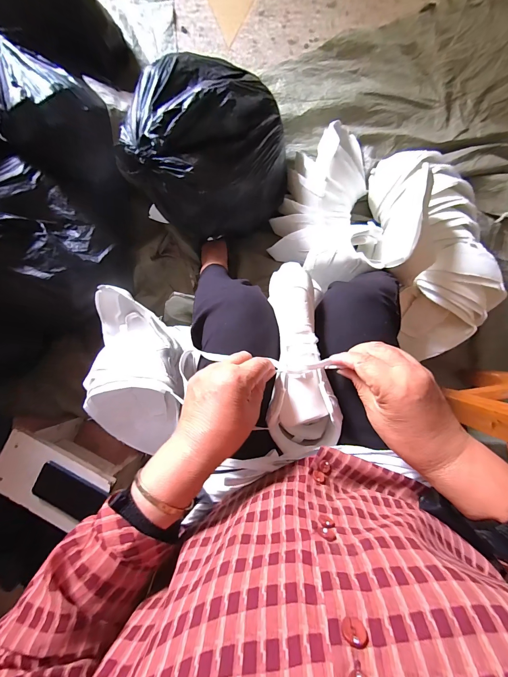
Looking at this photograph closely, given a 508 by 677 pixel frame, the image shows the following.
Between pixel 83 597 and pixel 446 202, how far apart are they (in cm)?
87.4

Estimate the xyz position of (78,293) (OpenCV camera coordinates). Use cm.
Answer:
(-40.2, -10.2, 65.1)

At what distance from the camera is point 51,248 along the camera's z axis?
61.9cm

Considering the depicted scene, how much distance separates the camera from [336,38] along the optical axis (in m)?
0.820

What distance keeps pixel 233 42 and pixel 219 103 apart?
510mm

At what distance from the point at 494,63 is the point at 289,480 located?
1.208 m

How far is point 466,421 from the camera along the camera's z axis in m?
0.483

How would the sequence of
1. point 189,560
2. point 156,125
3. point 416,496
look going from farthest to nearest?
point 156,125
point 416,496
point 189,560

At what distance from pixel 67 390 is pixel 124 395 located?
343 millimetres

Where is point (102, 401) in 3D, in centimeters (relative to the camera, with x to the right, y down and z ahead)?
(-27.7, 11.6, 52.0)

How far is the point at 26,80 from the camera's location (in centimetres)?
58.7

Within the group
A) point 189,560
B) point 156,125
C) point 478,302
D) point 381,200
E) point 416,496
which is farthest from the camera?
point 381,200

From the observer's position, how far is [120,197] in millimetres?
705

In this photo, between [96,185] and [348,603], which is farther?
[96,185]

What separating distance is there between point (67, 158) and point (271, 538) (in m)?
0.822

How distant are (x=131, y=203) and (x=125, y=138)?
155 mm

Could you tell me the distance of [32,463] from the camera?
0.627 metres

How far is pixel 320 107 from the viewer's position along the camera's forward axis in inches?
31.48

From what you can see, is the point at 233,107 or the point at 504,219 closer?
the point at 233,107

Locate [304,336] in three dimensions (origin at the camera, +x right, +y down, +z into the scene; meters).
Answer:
(0.060, -0.002, 0.341)

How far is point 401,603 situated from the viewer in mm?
162

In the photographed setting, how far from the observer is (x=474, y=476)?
24.2 cm
